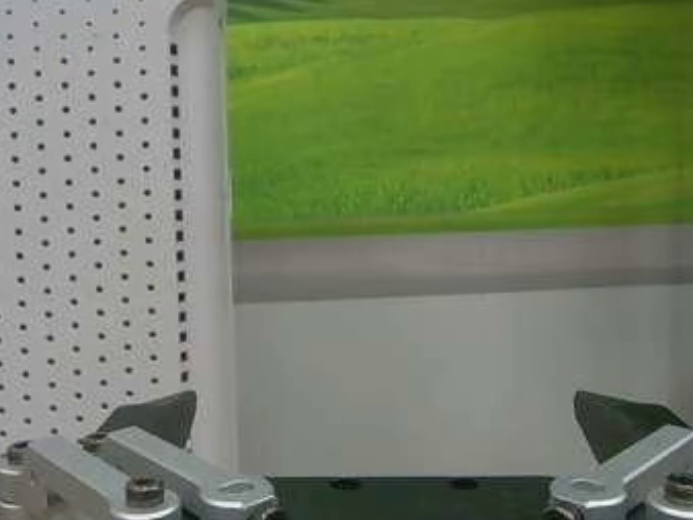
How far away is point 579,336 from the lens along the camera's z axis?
1.13 meters

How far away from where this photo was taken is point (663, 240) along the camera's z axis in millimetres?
1124

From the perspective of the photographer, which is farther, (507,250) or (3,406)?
(507,250)

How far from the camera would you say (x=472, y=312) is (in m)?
1.11

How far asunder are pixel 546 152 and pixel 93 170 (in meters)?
0.71

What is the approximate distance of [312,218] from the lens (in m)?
1.08

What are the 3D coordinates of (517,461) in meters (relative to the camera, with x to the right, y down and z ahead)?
(0.238, 0.281, 1.142)

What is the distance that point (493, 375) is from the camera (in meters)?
1.12

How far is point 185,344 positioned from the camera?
558mm

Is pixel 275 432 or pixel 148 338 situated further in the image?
pixel 275 432

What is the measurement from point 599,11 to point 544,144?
19.5 cm

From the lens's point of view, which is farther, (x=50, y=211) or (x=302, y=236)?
(x=302, y=236)

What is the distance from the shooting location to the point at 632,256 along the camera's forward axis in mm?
1123

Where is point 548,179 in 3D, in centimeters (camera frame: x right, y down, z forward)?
(27.5, -11.1, 109.8)

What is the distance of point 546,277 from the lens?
3.657 feet

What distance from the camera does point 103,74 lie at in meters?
0.53

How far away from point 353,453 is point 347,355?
0.14m

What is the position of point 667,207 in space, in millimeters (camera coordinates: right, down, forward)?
(445, -73, 1119)

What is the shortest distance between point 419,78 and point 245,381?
465 mm

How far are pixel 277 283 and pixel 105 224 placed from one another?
1.814 ft

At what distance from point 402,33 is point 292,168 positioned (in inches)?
9.09
